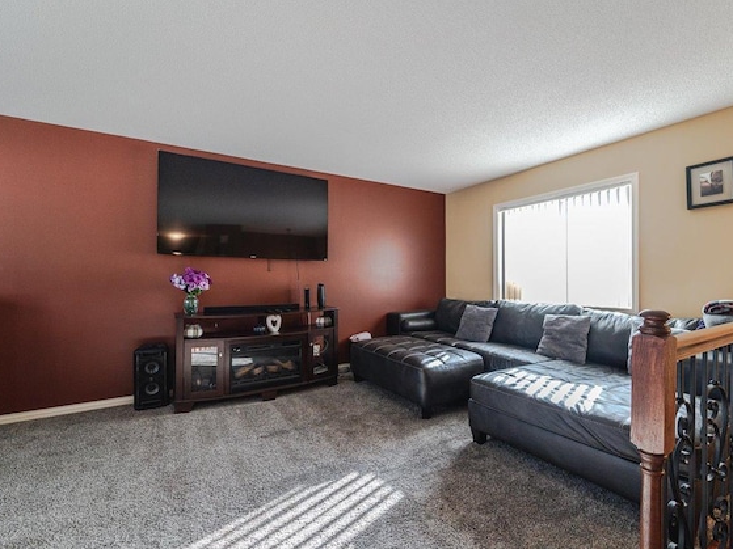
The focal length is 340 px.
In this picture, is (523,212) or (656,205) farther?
(523,212)

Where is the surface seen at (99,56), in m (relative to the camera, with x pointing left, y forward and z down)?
(1.57, 2.10, -1.28)

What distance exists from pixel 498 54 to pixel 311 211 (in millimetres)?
2581

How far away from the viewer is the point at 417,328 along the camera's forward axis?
174 inches

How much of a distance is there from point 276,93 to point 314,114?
0.37 meters

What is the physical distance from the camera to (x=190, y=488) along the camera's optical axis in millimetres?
1923

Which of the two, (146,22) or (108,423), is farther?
(108,423)

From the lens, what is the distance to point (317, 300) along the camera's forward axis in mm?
3903

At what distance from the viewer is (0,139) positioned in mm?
2848

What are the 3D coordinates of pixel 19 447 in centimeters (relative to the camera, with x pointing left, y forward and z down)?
(234, 242, 117)

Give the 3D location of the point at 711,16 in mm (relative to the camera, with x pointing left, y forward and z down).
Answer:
(-1708, 1624, -1276)

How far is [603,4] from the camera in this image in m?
1.58

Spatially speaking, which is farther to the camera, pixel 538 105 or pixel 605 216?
pixel 605 216

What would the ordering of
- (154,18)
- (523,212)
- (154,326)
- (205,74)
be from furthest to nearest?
(523,212), (154,326), (205,74), (154,18)

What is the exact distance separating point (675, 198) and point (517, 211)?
1644 mm

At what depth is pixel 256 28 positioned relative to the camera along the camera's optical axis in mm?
1825

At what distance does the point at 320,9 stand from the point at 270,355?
2805 mm

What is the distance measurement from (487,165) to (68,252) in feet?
13.7

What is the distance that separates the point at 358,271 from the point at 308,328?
1.09 meters

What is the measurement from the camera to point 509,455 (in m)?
2.19

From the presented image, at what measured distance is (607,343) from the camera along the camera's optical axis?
2.79 meters

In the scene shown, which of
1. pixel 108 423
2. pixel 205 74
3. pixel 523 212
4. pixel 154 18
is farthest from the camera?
pixel 523 212

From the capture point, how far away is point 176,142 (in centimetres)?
336
